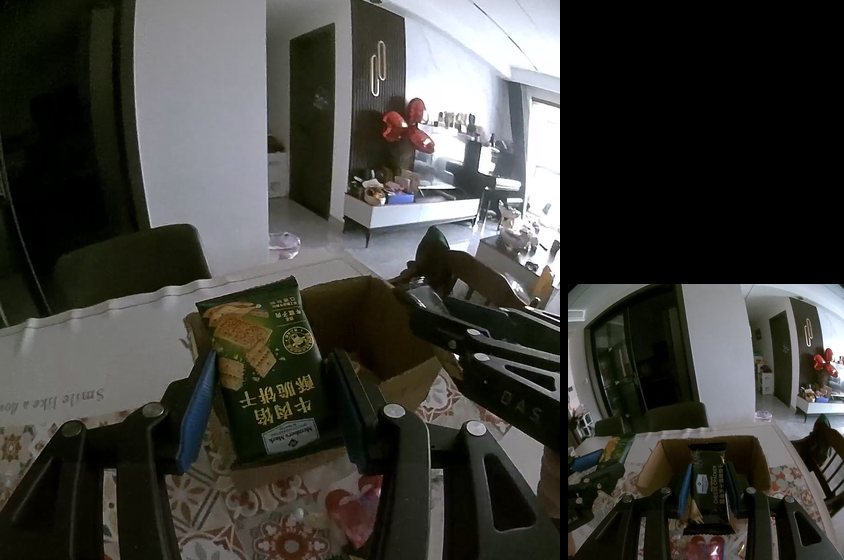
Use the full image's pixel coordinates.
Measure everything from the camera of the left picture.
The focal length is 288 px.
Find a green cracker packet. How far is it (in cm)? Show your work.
Location: (265, 373)
Edges: (219, 385), (321, 360)
Span in pixels = √((321 − 219)² + (385 − 360)²) = 105 px
True span ≈ 4.2 cm
Distance from the camera = focal length × true span / span in pixels = 288 × 4.2 / 105 = 11.5 cm
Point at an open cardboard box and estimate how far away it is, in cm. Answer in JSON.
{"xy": [375, 331], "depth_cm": 36.0}
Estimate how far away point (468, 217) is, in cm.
289.7
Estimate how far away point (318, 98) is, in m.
2.535
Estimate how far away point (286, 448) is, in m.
0.092
